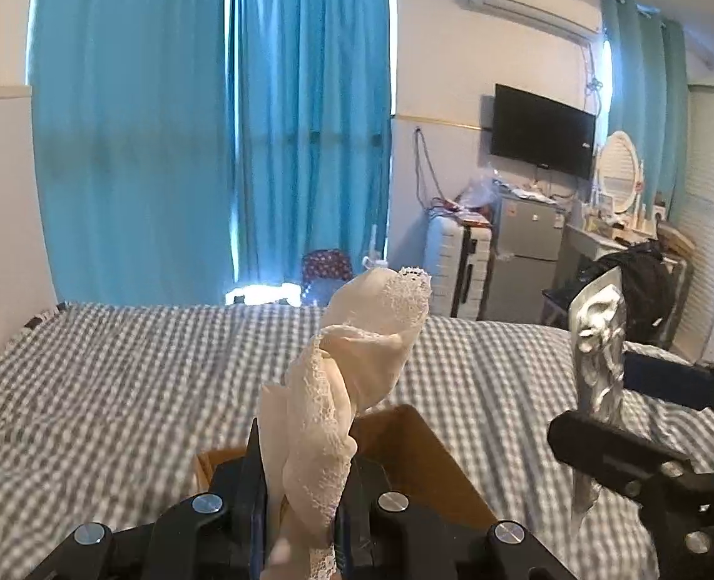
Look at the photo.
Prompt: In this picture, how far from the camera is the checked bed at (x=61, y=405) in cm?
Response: 38.5

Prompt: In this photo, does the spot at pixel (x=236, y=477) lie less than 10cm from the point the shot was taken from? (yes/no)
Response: Yes

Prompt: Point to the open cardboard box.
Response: (x=427, y=467)

